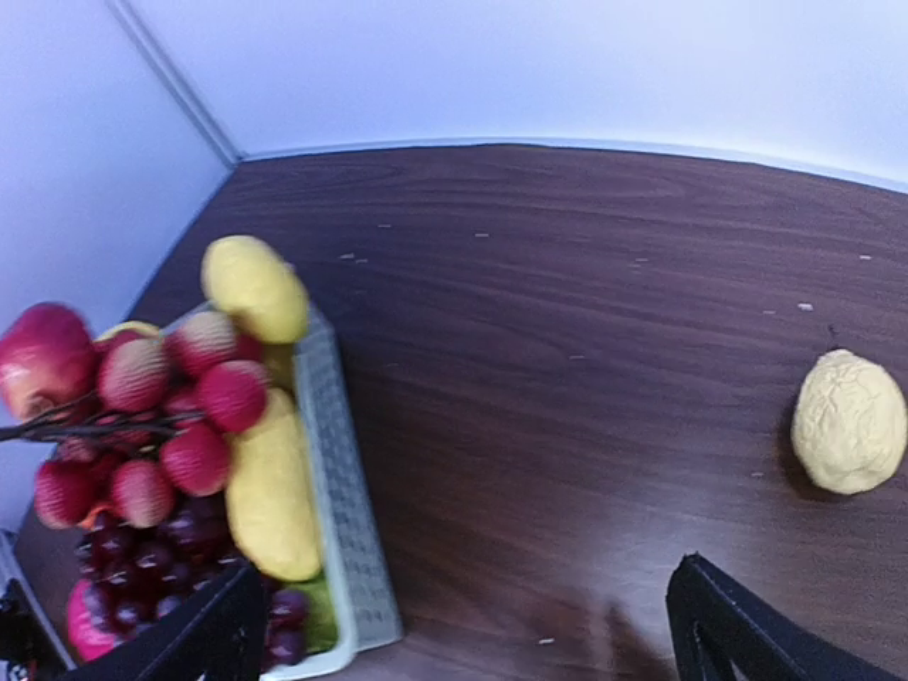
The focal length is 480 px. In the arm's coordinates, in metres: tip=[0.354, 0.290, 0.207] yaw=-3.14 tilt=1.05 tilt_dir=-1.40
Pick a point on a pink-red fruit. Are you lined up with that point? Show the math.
Pink-red fruit: pixel (231, 393)
Spot straight below the gripper: (566, 614)
Gap right in the image ≈ -0.140 m
Gap up in the image ≈ 0.098 m
Image right, in the arm's axes = (cos(yaw), sin(yaw)) = (cos(-3.14), sin(-3.14)) = (-1.000, -0.002)
Image up, in the arm's axes = (-sin(yaw), cos(yaw)) = (0.002, -1.000)
Move = gap right · image right + gap up · image up = -0.140 · (-1.000, -0.002) + 0.098 · (0.002, -1.000) = (0.140, -0.098) m
New position = tip + move = (0.354, 0.290) + (0.140, -0.098) = (0.494, 0.192) m
Length of the move = √(0.140² + (-0.098)²) = 0.171 m
Lined up (within 0.02 m)? 0.171 ≥ 0.02, so no
